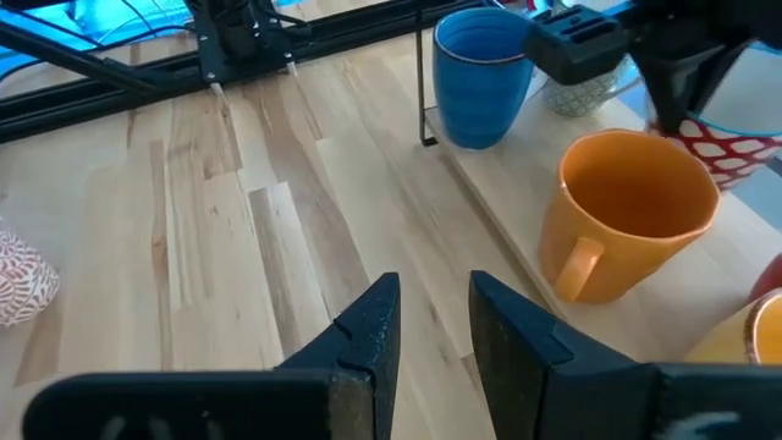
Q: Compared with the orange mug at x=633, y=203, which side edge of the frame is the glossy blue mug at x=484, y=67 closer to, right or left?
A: left
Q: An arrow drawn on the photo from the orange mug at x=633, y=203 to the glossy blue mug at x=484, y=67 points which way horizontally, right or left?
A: left
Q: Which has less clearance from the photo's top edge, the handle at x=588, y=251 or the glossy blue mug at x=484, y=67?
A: the glossy blue mug
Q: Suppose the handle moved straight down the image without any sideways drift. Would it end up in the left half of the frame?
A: no
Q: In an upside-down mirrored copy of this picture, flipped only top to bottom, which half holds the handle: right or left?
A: right
